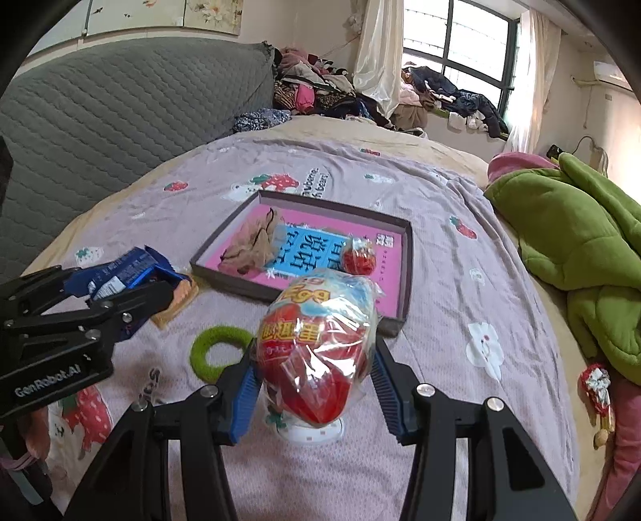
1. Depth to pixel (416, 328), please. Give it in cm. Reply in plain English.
Pixel (416, 328) has a depth from the camera of 29.7 cm.
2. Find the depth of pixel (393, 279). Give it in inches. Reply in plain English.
Seen from the camera, pixel (393, 279) lies at a depth of 13.7 in.
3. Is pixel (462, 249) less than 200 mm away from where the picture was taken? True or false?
False
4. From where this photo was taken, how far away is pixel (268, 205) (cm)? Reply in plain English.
The estimated depth of pixel (268, 205) from the camera is 46.6 cm.
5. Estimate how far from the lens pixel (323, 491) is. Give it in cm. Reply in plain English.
Along the camera's viewing axis, pixel (323, 491) is 15.6 cm out.
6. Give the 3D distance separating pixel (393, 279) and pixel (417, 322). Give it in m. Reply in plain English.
Pixel (393, 279) and pixel (417, 322) are 0.075 m apart.
